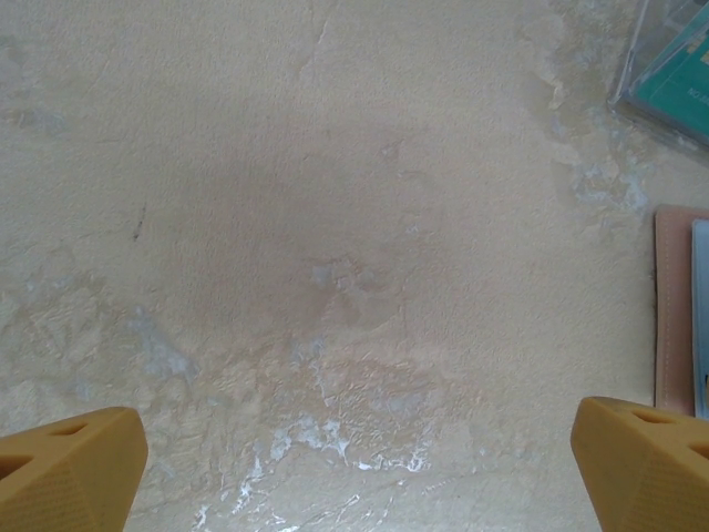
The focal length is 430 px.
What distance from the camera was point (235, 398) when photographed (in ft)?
0.543

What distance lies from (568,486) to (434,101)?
0.179 m

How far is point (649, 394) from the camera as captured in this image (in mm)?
198

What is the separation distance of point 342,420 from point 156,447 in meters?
0.070

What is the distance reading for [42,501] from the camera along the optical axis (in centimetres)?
6.6

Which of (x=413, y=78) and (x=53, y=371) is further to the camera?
(x=413, y=78)

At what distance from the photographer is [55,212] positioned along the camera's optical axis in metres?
0.161

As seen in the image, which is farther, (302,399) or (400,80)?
(400,80)

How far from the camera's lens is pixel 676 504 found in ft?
0.216

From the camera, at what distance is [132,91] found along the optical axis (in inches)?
6.72

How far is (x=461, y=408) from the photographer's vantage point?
18.1cm

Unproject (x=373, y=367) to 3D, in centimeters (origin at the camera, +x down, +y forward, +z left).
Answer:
(4.2, 17.6, -1.0)

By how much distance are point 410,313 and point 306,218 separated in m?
0.058

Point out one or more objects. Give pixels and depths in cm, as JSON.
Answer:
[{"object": "holder", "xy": [672, 311], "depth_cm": 20.4}]

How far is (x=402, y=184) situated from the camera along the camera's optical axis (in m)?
0.187

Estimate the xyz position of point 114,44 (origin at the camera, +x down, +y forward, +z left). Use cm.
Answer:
(-8.8, 17.2, 9.5)

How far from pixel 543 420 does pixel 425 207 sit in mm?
106

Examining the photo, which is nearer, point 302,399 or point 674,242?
point 302,399
